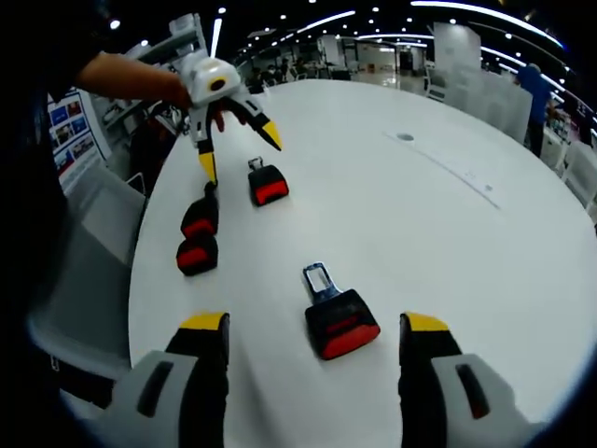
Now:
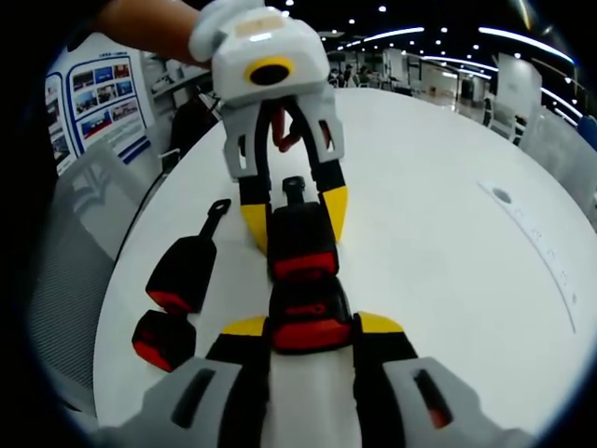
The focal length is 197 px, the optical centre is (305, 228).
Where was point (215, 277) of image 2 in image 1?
[221, 216]
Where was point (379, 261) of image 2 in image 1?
[311, 183]
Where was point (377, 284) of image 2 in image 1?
[311, 192]
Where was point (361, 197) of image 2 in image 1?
[298, 158]
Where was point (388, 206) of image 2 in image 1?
[315, 159]
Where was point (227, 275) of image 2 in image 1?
[228, 213]
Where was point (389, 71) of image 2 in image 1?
[324, 57]
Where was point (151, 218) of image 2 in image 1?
[156, 211]
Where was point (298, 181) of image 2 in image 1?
[258, 159]
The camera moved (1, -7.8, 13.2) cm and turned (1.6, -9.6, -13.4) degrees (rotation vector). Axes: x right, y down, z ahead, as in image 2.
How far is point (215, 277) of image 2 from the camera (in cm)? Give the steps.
In image 1: (221, 216)
Lens distortion: too large to triangulate
Depth by eye ≈ 16.4 cm
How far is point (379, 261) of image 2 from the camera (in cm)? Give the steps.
In image 1: (311, 183)
Lens distortion: small
Without the rotation = (311, 183) rotated by (-1.6, 9.6, 13.4) degrees = (354, 194)
Disparity in y = 194 - 261 = -67 px
Pixels from centre = 194 - 228 = -34 px
Depth = (focal length * move down - pixels from centre * move ahead) / disparity = (197 * (-7.8) - (-34) * 13.2) / (-67) = (-1536.6 - (-448.8)) / (-67) = -1087.8 / (-67) = 16.2 cm
